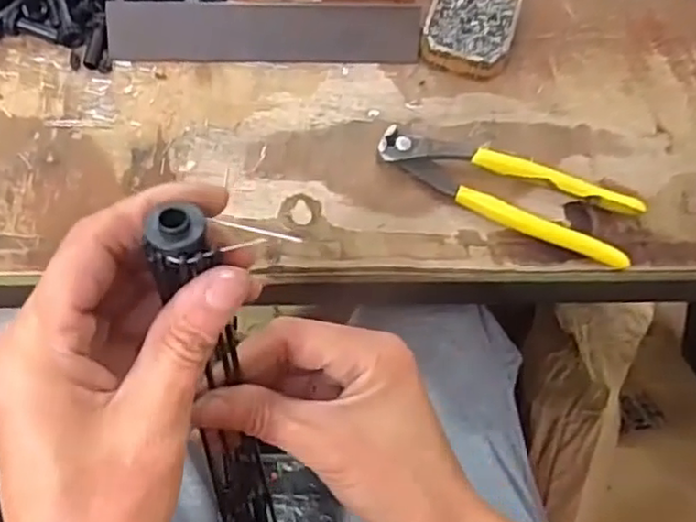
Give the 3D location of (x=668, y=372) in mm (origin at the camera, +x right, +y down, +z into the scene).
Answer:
(432, 151, 969)

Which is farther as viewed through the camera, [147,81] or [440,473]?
[147,81]

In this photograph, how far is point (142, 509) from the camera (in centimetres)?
20.1

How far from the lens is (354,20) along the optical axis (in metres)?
0.52

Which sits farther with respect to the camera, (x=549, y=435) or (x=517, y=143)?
(x=549, y=435)

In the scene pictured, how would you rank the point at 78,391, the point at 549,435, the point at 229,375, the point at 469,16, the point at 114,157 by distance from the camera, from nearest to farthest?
the point at 78,391, the point at 229,375, the point at 114,157, the point at 469,16, the point at 549,435

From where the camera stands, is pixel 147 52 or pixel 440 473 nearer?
pixel 440 473

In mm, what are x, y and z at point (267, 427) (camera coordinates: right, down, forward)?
(-32, 67, 273)

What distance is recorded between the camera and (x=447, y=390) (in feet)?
1.51

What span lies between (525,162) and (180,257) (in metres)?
0.30

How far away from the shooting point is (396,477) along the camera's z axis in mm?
278

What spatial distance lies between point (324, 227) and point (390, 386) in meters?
0.17

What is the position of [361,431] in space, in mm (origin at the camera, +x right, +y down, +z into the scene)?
(5, 69, 279)

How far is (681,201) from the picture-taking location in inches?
18.02

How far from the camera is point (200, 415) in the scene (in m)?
0.27

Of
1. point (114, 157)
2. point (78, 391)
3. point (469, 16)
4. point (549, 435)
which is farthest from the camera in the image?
point (549, 435)

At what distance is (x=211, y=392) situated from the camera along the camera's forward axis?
26.8cm

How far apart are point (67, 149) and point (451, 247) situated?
0.838 feet

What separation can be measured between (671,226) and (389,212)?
17.4cm

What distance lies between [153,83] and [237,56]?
63 mm

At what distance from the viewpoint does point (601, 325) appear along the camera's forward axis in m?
0.79

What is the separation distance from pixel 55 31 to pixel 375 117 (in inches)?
9.30

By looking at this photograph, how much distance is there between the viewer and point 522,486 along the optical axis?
45.7 cm
